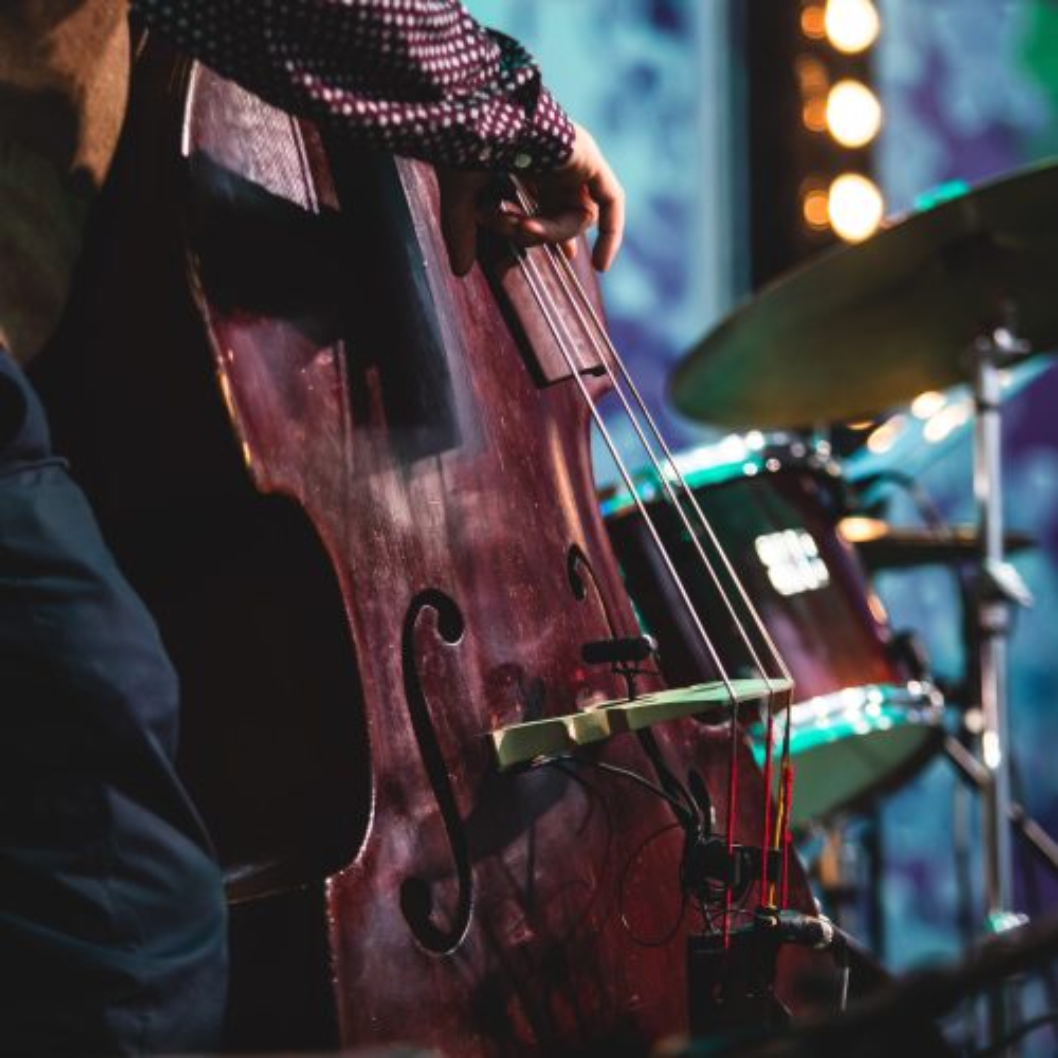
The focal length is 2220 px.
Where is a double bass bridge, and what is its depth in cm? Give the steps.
Position in the image: (623, 718)
Endpoints: (494, 750), (788, 680)
Size in the image = √((788 − 494)² + (750 − 680)²) = 302 px
Real size ≈ 23.0 cm
Depth = focal length × real size / size in the image = 2220 × 23.0 / 302 = 169.1 cm
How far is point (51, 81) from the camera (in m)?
1.63
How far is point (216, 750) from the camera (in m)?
1.72
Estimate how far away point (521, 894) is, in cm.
167.9
